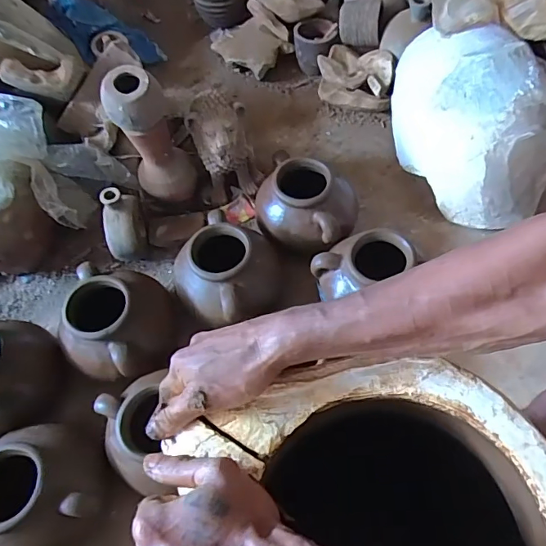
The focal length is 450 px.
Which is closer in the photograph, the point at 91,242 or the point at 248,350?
the point at 248,350

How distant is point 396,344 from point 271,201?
37.19 inches

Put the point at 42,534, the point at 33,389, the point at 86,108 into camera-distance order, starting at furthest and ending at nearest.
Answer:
the point at 86,108
the point at 33,389
the point at 42,534

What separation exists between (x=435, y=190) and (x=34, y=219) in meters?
1.08

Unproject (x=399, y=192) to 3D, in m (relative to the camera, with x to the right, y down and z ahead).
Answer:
(0.393, -0.250, 1.398)

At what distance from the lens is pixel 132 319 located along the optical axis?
3.588 ft

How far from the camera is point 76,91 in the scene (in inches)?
54.42

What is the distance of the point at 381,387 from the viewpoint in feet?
1.20

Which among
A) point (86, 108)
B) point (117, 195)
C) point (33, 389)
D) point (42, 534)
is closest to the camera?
point (42, 534)

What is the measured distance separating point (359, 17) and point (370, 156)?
1.547 ft

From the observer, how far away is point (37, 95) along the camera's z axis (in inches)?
53.15

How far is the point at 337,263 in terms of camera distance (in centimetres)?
109.2

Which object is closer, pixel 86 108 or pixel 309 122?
pixel 86 108

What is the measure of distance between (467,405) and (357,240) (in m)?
0.77

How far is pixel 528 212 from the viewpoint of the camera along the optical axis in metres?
1.18

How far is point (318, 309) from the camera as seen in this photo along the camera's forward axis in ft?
1.12

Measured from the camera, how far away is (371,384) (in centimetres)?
36.6

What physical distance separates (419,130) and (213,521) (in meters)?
1.20

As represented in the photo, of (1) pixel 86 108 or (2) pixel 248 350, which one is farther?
(1) pixel 86 108

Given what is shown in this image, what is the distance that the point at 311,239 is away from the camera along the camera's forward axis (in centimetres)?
120.2

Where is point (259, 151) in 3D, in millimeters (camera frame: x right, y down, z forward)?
(-42, -402, 1527)

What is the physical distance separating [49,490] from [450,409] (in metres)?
0.85

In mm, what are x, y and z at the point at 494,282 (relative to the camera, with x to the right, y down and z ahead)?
(152, 6, 302)
